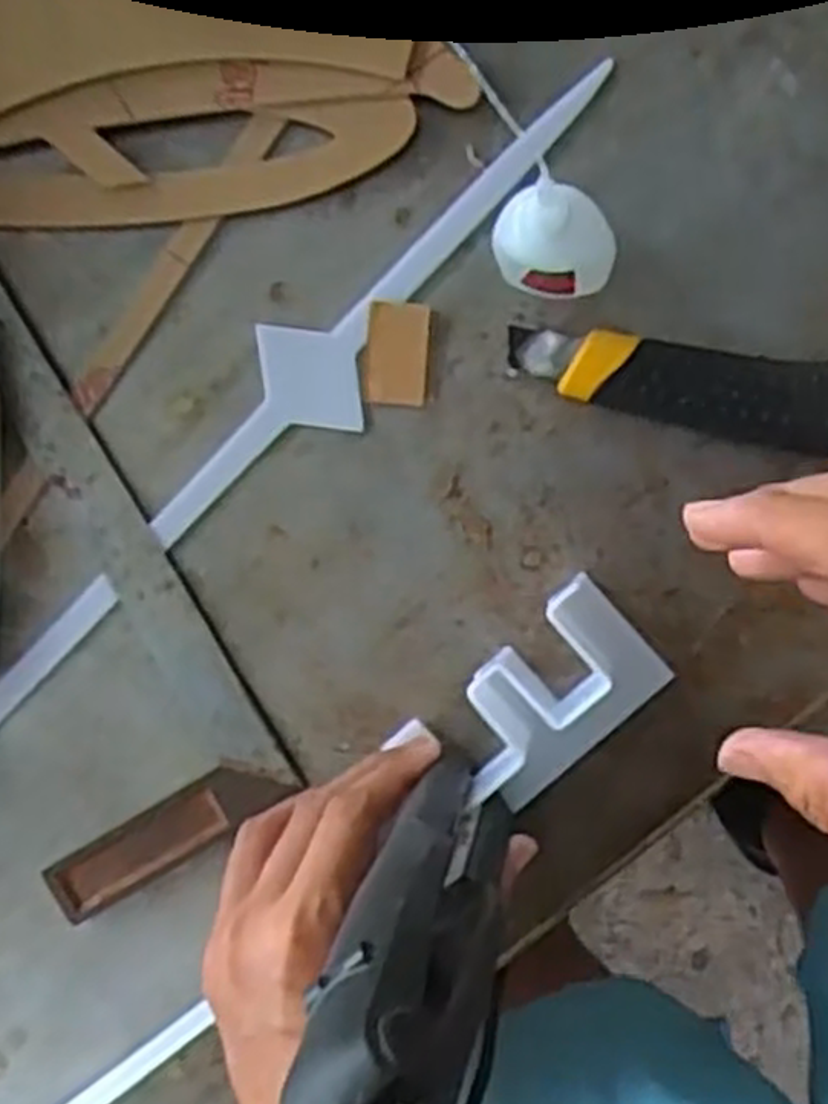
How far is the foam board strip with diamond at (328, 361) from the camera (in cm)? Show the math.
Edge pixels: (612, 59), (163, 547)
Physical span ≈ 26.6 cm
Span in the image = √((612 − 163)² + (547 − 59)²) = 663 px
Focal length ≈ 1130 px
Depth = focal length × physical span / span in the image = 1130 × 26.6 / 663 = 45.3 cm
